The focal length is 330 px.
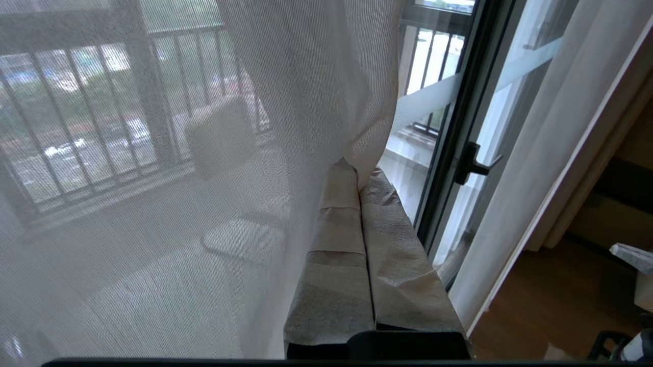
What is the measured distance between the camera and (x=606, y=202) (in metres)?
1.95

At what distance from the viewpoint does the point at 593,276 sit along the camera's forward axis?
2014mm

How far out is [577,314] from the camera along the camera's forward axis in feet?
5.94

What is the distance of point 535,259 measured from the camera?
81.43 inches

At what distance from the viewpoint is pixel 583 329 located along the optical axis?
1.75 meters
